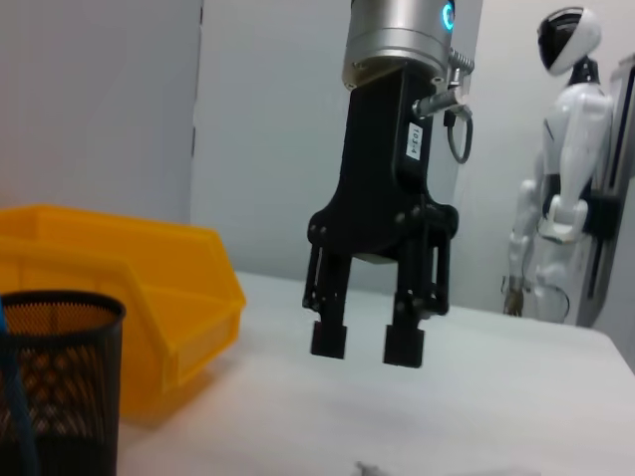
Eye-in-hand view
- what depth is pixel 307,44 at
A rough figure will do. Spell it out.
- eighty-seven centimetres
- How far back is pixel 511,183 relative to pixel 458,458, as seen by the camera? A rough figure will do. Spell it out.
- two hundred six centimetres
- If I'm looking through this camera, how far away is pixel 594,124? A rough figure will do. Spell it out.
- one hundred seventy-nine centimetres
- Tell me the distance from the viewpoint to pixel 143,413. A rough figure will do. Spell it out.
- forty-four centimetres
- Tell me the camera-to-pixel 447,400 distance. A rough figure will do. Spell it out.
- fifty-two centimetres
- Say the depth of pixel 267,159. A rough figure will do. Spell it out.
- ninety centimetres
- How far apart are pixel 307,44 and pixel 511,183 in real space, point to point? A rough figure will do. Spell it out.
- one hundred eighty-one centimetres
